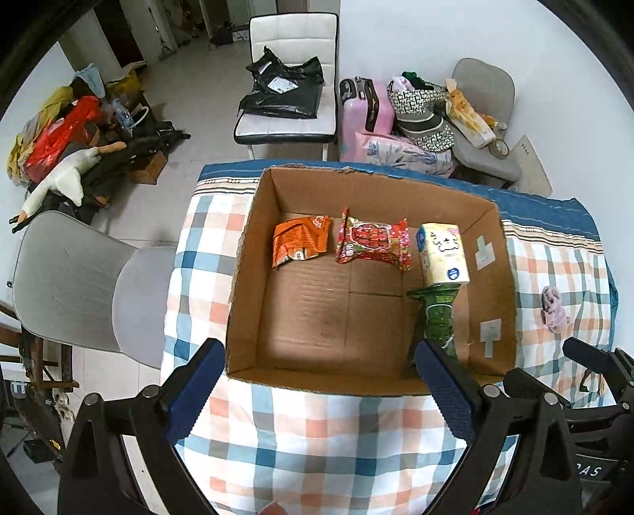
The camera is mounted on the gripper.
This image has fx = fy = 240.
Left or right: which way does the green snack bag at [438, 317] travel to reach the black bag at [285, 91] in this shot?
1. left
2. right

1.

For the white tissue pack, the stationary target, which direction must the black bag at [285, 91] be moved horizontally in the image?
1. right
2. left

1.

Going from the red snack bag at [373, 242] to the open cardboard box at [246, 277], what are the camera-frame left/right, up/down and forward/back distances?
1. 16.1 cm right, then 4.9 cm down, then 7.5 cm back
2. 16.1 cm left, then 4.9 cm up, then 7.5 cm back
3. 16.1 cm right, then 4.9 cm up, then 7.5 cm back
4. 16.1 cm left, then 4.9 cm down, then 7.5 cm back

4.

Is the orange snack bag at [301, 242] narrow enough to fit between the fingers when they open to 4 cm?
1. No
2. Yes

1.

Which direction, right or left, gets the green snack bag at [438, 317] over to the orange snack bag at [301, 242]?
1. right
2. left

2.

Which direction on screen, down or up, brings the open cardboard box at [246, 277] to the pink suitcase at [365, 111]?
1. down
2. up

2.

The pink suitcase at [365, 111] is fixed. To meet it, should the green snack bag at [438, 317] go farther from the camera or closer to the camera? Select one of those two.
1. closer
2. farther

2.

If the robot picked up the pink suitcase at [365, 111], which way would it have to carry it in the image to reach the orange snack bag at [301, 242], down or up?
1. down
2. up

1.

